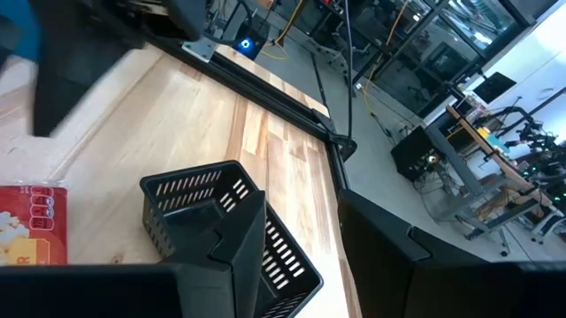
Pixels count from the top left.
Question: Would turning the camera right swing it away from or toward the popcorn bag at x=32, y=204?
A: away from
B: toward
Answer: A

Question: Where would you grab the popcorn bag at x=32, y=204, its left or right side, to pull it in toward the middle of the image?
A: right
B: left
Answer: A

